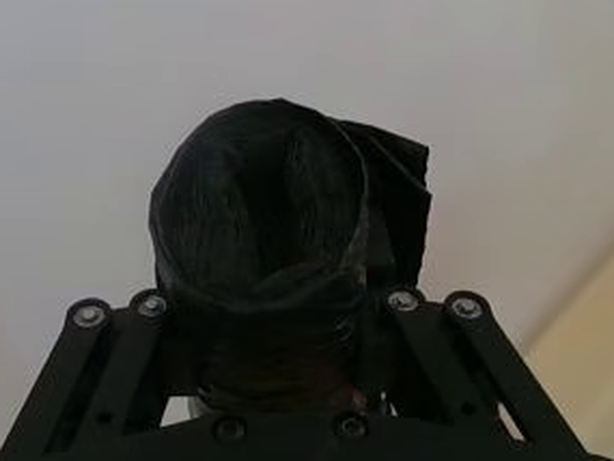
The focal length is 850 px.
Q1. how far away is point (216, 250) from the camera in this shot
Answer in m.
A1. 0.152

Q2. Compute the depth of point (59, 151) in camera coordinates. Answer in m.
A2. 0.274

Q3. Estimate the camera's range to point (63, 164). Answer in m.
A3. 0.276

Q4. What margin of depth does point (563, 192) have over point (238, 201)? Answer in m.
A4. 0.449

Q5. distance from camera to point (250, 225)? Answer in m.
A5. 0.156

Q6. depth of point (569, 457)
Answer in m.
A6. 0.117

